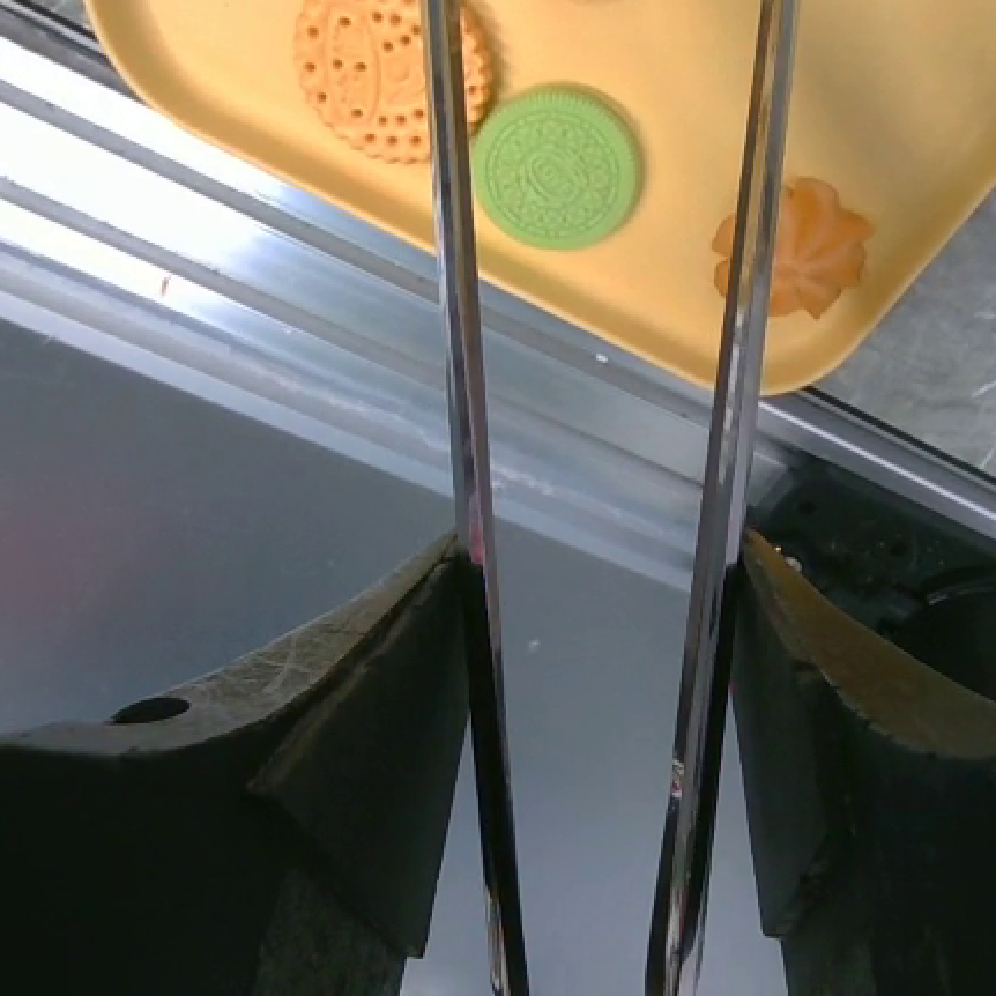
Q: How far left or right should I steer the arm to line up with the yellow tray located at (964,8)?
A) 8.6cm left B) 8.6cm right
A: B
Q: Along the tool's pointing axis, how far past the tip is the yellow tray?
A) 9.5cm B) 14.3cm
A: B
